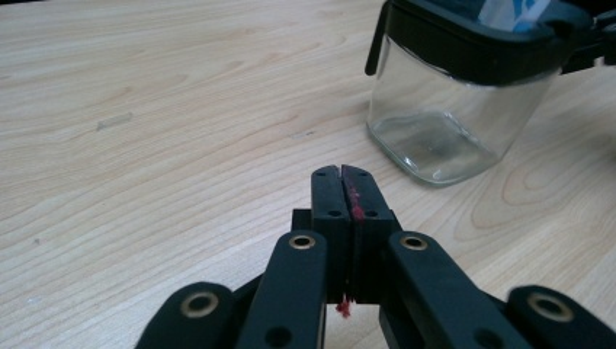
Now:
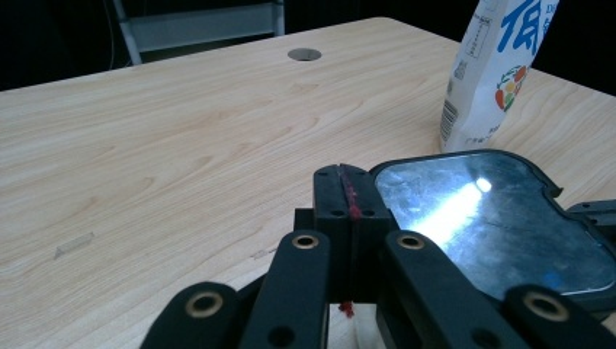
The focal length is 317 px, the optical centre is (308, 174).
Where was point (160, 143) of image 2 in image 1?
[189, 49]
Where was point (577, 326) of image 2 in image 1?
on the gripper
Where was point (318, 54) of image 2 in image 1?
out of view
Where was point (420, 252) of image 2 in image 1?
on the gripper
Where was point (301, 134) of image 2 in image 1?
[329, 49]
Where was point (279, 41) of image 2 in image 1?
out of view
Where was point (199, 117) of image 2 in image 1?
[226, 31]
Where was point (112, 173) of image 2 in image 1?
[144, 70]
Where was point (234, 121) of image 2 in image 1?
[261, 36]
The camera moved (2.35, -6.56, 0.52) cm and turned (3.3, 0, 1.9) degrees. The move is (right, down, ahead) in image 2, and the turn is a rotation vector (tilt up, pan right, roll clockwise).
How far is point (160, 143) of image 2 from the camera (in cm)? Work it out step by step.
Match in image 1: (189, 49)
Lens distortion: small
Without the rotation = (189, 49) rotated by (-3.3, 0, -1.9) degrees = (188, 74)
Shift in y = 74 - 143 = -69 px
Pixels from centre = 74 - 174 = -100 px
Depth = (focal length × move down - pixels from centre × move ahead) / shift = (317 × (-6.56) - (-100) × 0.52) / (-69) = (-2079.52 - (-52)) / (-69) = -2027.52 / (-69) = 29.4 cm
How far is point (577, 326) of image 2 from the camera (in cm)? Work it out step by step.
Match in image 1: it moves with the camera, so can't triangulate
Depth by eye ≈ 5.0 cm
